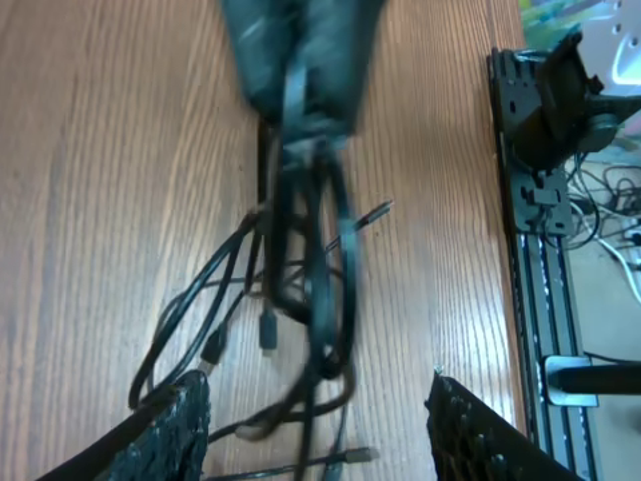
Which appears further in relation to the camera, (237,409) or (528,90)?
(528,90)

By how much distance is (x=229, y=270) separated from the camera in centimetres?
42.8

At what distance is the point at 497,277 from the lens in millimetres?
461

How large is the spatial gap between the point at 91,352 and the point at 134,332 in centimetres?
3.9

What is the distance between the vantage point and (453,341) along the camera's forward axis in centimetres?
43.3

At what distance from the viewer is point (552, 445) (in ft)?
1.29

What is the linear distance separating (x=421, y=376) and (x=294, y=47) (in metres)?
0.41

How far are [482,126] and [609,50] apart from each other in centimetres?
19.5

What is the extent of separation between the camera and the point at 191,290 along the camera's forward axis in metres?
0.41

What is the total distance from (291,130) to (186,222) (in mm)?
397

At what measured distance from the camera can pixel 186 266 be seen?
42.4 cm

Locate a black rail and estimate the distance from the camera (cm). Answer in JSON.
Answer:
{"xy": [540, 267], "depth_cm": 45.0}

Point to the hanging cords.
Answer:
[314,267]

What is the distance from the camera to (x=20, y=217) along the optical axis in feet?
1.38

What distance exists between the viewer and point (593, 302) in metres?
1.42

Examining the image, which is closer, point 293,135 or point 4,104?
point 293,135

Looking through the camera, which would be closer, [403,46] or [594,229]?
[403,46]

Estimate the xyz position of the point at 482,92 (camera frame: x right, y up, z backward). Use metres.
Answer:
(0.204, 0.185, -0.540)

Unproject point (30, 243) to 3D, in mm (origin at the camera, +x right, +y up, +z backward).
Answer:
(-276, -3, -413)
